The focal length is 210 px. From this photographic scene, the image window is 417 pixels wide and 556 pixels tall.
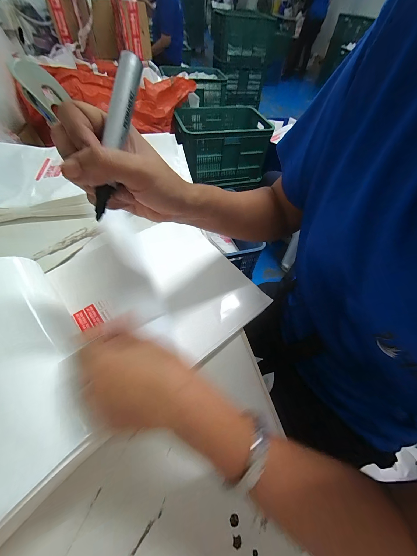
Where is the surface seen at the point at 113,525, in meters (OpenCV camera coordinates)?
(-0.089, 0.236, 0.206)

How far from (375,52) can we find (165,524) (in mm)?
443

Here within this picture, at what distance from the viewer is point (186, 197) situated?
8.03 inches

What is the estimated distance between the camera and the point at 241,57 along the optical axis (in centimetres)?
197.0

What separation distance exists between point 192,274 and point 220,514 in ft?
0.95

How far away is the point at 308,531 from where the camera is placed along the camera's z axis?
143 mm

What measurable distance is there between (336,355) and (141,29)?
1.80 metres

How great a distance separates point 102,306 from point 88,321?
0.03 m

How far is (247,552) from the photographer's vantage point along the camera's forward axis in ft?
0.64

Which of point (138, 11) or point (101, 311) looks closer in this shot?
point (101, 311)

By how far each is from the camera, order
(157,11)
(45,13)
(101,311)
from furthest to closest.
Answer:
(157,11) → (45,13) → (101,311)

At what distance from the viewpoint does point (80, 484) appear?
21.7 cm

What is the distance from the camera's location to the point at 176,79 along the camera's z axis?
1100mm

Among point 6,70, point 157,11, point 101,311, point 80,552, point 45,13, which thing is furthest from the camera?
point 157,11

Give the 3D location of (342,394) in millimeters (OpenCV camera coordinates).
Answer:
(216, 186, 324)

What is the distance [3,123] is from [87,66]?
47.7 cm

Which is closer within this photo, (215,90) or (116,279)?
(116,279)

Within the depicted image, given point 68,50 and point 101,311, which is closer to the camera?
point 101,311

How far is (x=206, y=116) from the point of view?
126.5cm

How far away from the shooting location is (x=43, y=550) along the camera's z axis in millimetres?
195

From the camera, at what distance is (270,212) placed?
304 millimetres

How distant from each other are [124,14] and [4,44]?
0.59 metres

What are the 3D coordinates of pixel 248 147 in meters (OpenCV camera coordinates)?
(0.237, -0.755, 1.176)
